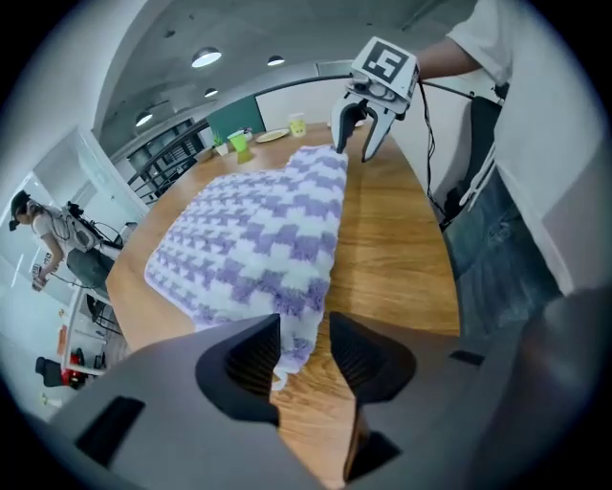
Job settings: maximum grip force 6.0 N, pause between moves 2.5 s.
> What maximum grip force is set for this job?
6.0 N
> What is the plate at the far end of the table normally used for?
Serving or holding food
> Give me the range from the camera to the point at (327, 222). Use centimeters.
16.4
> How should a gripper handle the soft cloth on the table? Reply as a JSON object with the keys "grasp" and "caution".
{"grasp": "pinch an edge or corner gently", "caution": "lift slowly so the fabric does not snag or bunch up"}
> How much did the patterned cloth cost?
The photo doesn't show what the cloth cost, so I can't tell.
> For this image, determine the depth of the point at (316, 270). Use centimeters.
13.8
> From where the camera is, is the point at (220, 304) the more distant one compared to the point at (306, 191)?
no
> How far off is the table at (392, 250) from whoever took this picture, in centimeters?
15.5
